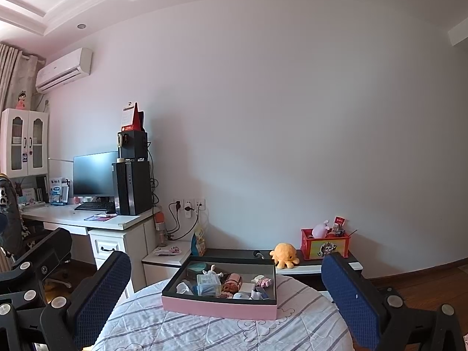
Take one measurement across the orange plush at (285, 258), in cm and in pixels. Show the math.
True size ≈ 18.6 cm
Opposite edges: (278, 243), (291, 269)
Apparent size = sqrt((291 - 278)^2 + (269 - 243)^2) = 29 px
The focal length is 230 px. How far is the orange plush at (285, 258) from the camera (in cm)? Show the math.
Distance from the camera = focal length * true size / apparent size = 230 * 18.6 / 29 = 147.5 cm
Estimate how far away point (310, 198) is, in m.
1.60
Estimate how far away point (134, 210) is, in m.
1.47
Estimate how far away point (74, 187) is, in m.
1.74
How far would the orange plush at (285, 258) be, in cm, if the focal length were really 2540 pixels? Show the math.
Distance from the camera = focal length * true size / apparent size = 2540 * 18.6 / 29 = 1629.1 cm
